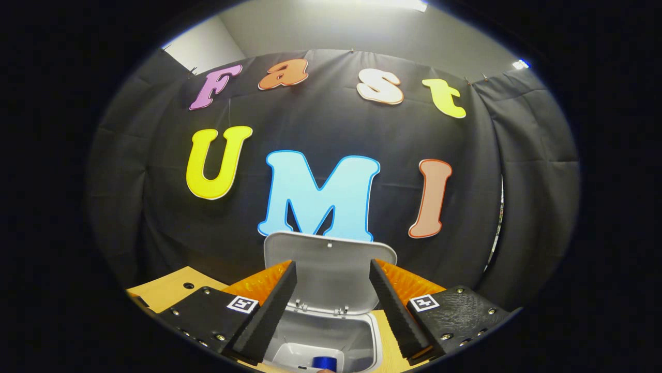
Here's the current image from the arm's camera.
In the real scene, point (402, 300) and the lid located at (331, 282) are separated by 16.8 centimetres, point to point.
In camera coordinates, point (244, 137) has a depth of 46.5 centimetres.
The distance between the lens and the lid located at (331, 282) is 21.1 centimetres.
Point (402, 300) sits 7.1 centimetres from the camera.
